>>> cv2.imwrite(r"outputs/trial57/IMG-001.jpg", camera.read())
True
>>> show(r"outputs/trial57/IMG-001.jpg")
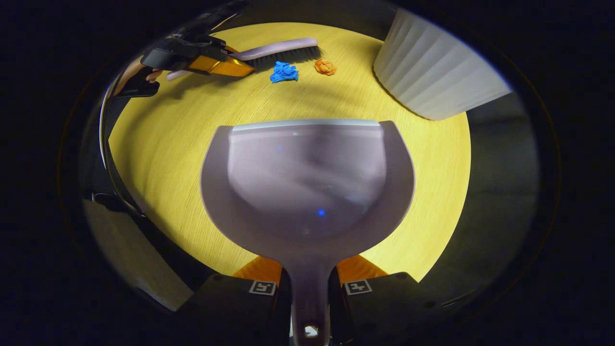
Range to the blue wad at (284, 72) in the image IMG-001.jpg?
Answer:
19.2 cm
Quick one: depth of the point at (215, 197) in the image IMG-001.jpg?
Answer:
12.7 cm
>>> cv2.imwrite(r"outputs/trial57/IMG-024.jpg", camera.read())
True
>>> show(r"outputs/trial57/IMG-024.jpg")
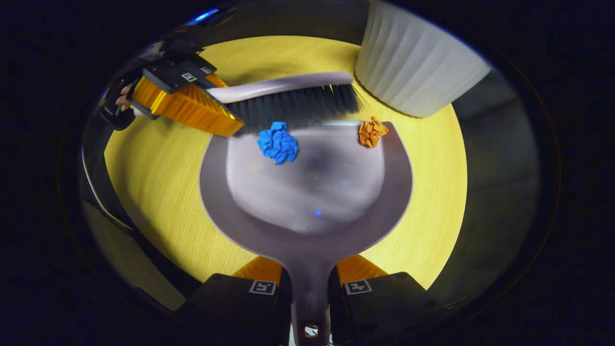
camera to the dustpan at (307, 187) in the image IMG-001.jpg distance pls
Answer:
16.2 cm
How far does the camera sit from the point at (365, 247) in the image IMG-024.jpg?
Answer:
10.6 cm
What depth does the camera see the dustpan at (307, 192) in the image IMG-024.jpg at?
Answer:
16.6 cm
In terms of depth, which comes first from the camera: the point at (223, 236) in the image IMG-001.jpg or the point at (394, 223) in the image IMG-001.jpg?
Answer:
The point at (394, 223) in the image IMG-001.jpg
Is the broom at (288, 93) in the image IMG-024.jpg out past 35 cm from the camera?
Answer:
Nope
